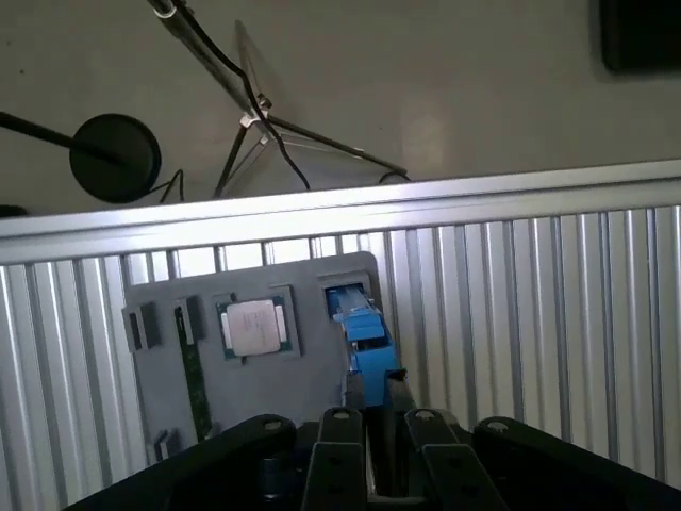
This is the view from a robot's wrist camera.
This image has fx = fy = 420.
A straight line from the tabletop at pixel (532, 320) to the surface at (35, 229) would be 41.9 cm long.
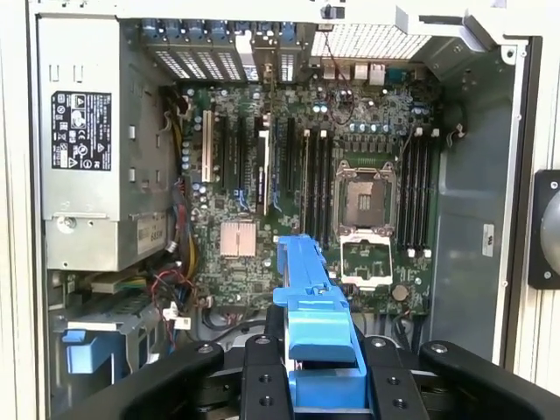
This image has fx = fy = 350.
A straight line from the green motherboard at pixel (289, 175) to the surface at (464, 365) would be 34.8 cm long.
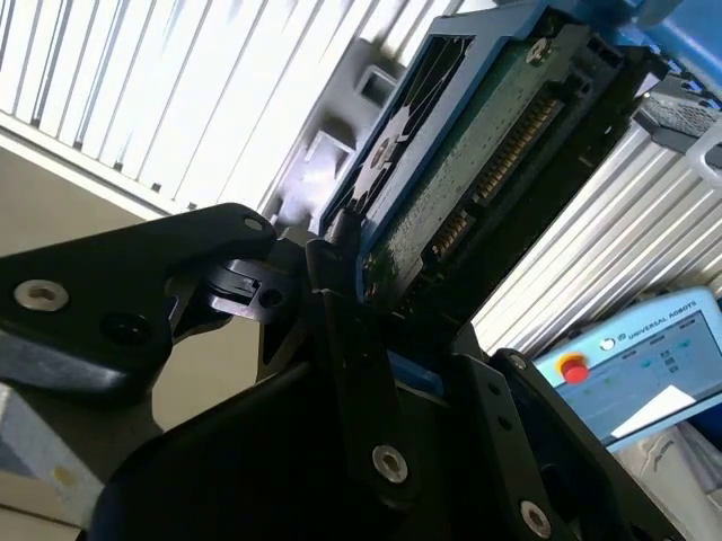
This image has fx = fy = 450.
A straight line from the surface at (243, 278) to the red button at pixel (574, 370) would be 51.2 cm long.
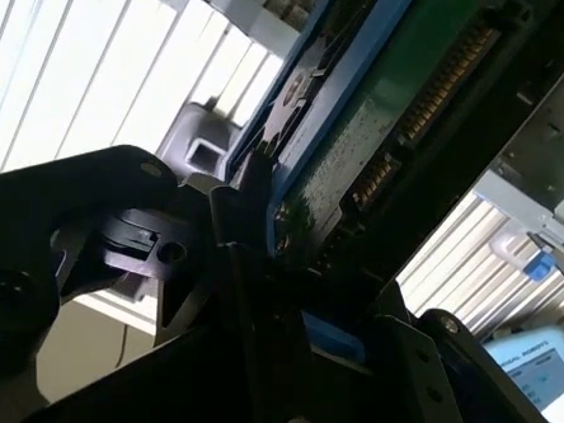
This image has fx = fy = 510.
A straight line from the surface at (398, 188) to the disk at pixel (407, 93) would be 1.9 cm long.
